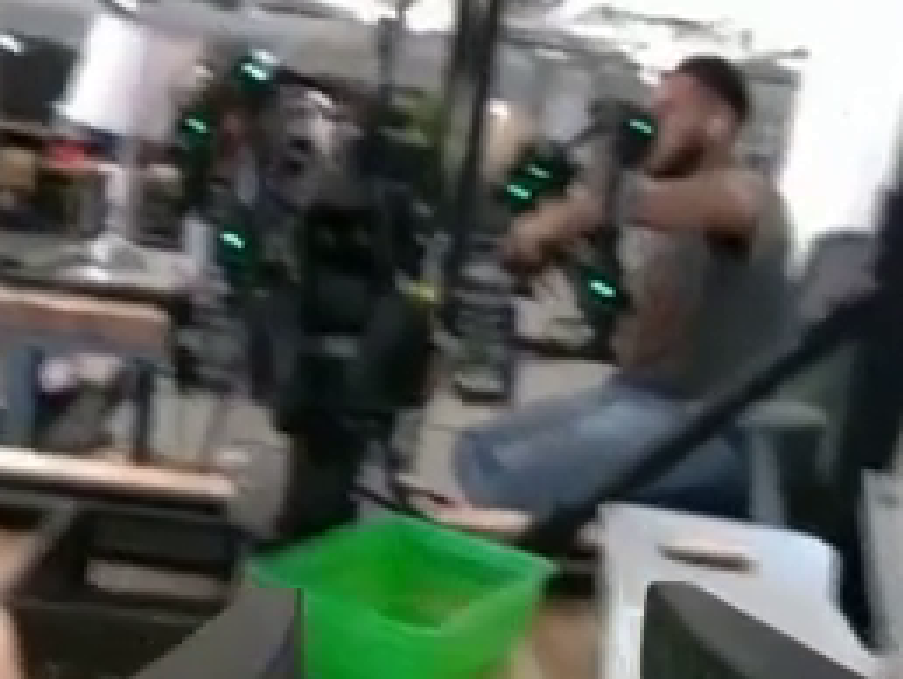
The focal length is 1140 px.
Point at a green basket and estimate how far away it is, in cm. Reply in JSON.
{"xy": [421, 638], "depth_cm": 55.7}
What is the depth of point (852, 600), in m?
0.762
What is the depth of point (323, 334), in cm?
60.8
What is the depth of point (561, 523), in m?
0.795
